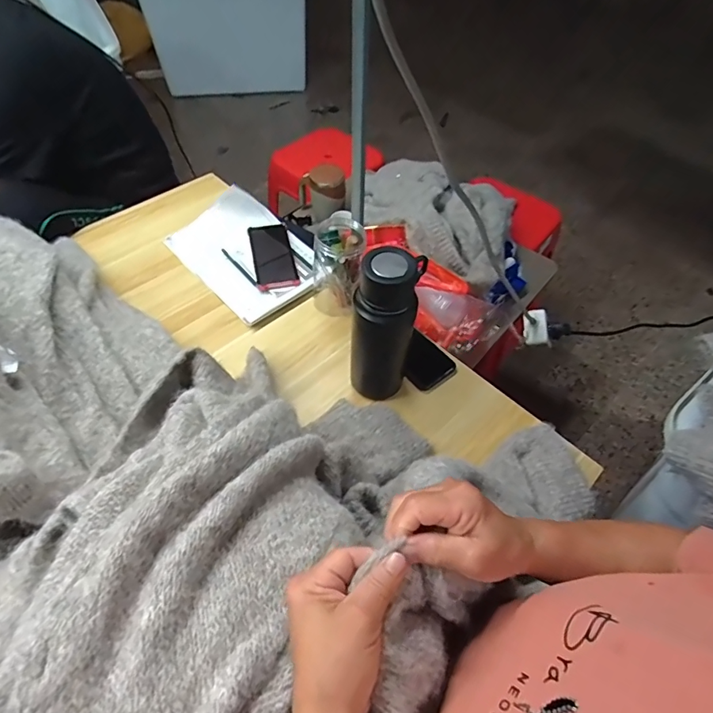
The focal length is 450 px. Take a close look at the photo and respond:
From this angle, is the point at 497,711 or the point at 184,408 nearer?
the point at 497,711

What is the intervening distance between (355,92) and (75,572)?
0.603 m

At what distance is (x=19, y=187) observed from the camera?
33.56 inches

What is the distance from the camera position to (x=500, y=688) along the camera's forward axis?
0.895 feet

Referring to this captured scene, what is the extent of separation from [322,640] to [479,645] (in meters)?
0.129

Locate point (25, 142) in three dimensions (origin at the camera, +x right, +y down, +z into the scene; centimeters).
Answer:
(-61.8, -39.9, 84.3)

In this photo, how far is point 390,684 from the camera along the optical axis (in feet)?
0.901

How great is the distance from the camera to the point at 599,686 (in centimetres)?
24.3

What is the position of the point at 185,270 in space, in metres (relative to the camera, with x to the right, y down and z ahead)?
(-0.316, -0.159, 0.837)

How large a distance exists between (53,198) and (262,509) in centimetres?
85.7

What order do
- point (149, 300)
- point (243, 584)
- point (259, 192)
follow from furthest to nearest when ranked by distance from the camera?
point (259, 192) → point (149, 300) → point (243, 584)

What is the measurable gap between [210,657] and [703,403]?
642 mm

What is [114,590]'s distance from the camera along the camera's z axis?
0.988ft

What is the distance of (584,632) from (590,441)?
4.264ft

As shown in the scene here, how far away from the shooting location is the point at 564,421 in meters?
1.477

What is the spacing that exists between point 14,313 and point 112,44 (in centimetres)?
106.2

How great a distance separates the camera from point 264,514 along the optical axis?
1.214 feet

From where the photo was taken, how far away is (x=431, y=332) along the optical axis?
850 mm

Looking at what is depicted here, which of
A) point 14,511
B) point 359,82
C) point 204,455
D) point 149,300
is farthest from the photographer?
point 149,300

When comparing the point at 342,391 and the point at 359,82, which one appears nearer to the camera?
the point at 359,82

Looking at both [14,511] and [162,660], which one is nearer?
[162,660]

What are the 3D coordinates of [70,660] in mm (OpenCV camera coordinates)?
(-176, 187, 279)

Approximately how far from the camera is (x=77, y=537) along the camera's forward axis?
0.347 meters
